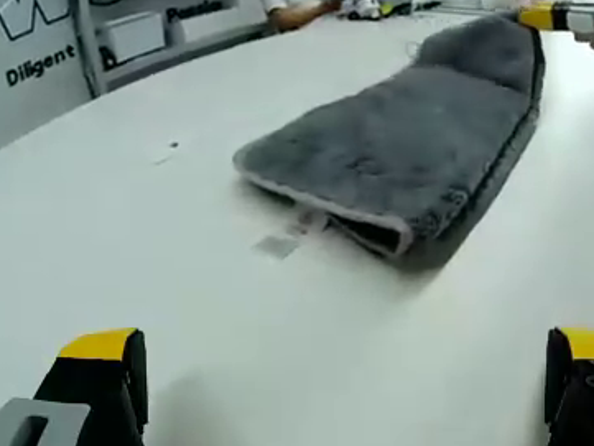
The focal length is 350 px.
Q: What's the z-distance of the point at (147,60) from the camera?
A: Roughly 178.2 cm.
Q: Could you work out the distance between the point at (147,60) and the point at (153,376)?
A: ~210.4 cm
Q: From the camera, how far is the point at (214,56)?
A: Around 86.5 cm.
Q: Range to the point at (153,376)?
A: Approximately 14.1 cm.
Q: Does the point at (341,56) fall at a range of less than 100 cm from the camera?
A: yes
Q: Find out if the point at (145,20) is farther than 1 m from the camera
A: yes
